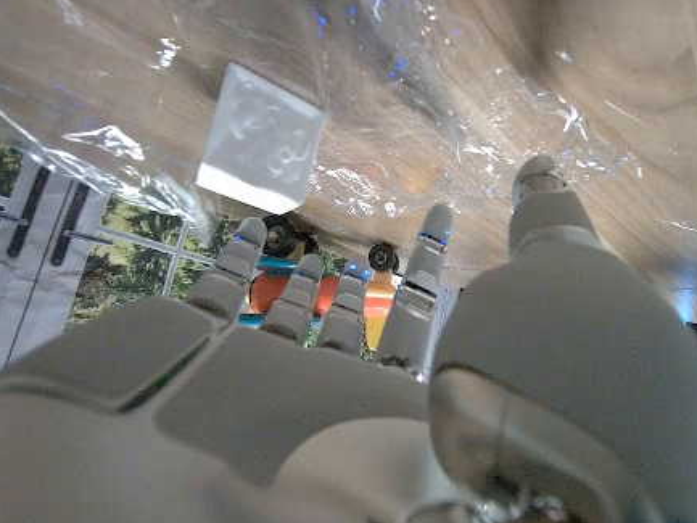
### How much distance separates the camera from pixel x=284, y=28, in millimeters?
154

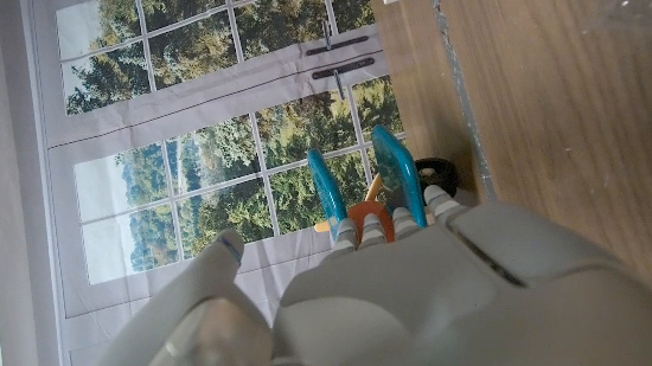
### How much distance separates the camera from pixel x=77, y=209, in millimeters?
564

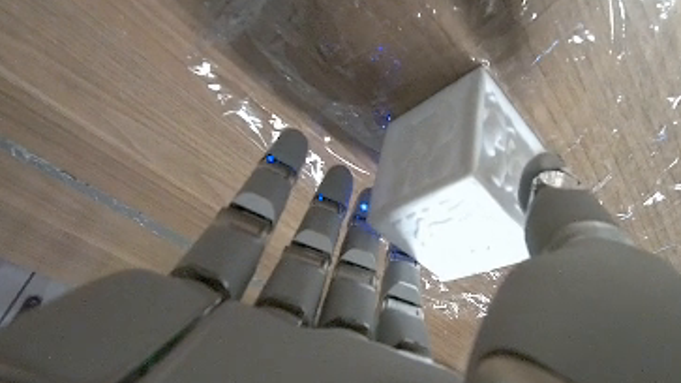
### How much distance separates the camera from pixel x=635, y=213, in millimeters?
197

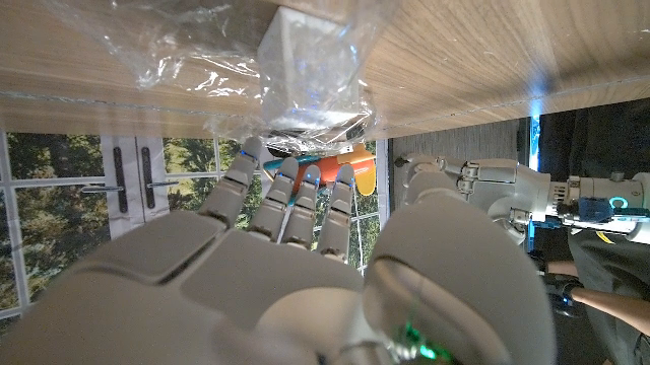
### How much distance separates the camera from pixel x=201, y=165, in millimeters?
572

